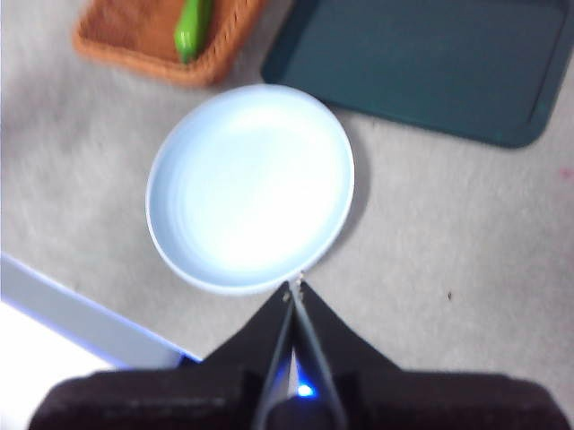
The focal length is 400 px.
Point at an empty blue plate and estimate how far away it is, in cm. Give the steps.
Position in the image: (252, 184)
Edges: (153, 241), (346, 137)
Apparent size = √((346 - 153)² + (241 - 137)²) = 219 px
True size ≈ 19.8 cm
Distance = focal length · true size / apparent size = 400 · 19.8 / 219 = 36.2 cm
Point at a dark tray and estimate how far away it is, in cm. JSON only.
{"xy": [430, 63], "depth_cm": 37.4}
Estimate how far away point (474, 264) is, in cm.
31.5
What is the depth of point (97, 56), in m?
0.408
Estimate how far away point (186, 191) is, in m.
0.406
